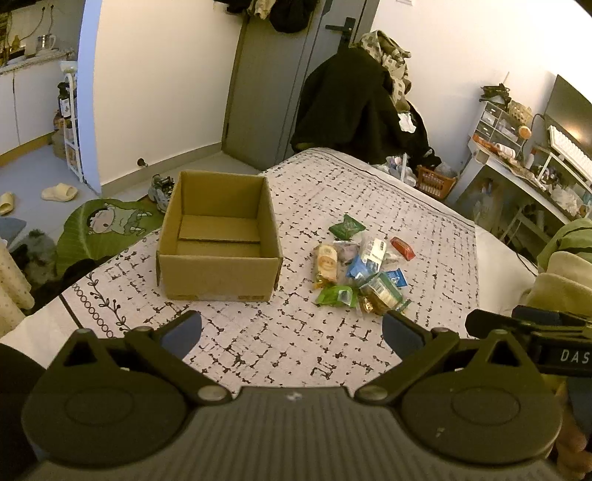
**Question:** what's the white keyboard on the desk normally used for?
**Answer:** it's used for typing on a computer.

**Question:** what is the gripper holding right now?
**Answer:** nothing, it's empty

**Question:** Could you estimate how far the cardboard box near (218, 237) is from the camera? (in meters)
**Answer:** 0.461 m

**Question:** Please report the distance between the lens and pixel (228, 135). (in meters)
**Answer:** 1.703 m

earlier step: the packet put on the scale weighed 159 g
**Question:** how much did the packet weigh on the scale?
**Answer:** it weighed 159 g.

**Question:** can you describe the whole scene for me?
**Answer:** it's a small, lived-in room seen from above a patterned black and white cover, with an open cardboard box and a pile of small packets on it. behind that there's a grey door with dark clothes hanging around it, and a cluttered desk with a screen on the right. on the left you can see slippers on the floor and part of what looks like a kitchen area.

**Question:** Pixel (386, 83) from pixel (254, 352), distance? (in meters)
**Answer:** 0.874 m

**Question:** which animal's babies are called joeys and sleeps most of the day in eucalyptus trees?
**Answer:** the koala

